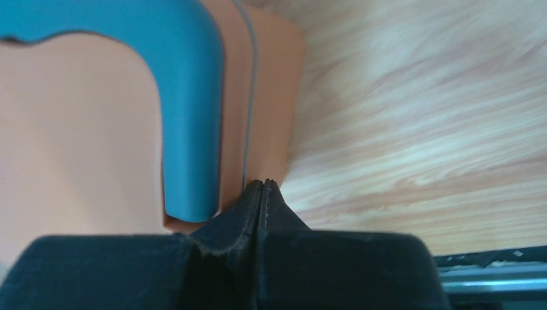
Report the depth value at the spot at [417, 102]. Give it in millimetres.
~204 mm

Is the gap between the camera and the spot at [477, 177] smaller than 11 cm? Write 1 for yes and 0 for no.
0

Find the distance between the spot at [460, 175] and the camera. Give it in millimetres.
~213 mm

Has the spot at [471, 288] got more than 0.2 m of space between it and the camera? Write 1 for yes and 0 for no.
1

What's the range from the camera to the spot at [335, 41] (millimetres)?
~206 mm

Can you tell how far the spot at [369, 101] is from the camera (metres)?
~0.214 m

